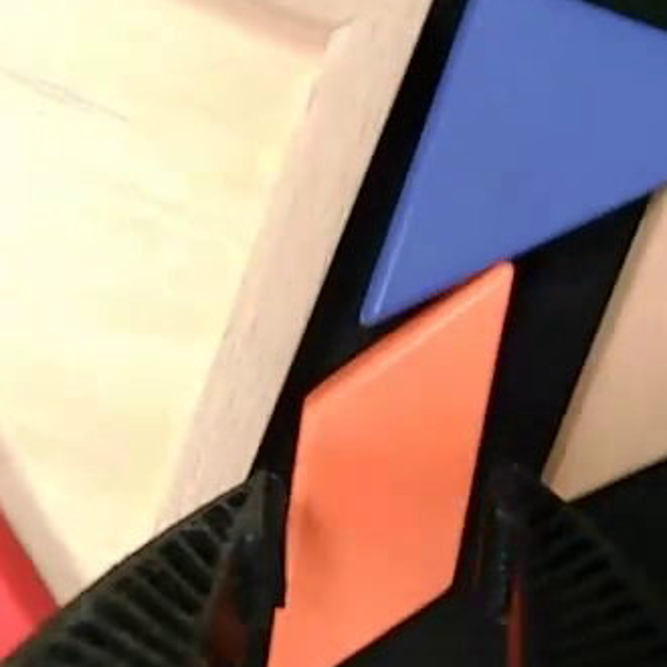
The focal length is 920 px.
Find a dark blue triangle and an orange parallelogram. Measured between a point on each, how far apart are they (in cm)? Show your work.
Dark blue triangle: at (558, 116), depth ≈ 12.0 cm
Orange parallelogram: at (387, 419), depth ≈ 13.0 cm
Gap in the image plane ≈ 4.5 cm
Depth gap = 13.0 - 12.0 = 1.0 cm
Total distance = √(gap in the image plane² + depth gap²) = √(4.5² + 1.0²) = 4.6 cm
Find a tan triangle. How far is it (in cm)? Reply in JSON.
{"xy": [659, 348], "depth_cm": 12.9}
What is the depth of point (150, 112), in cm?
12.3
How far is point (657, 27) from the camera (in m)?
0.12
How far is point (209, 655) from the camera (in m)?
0.10
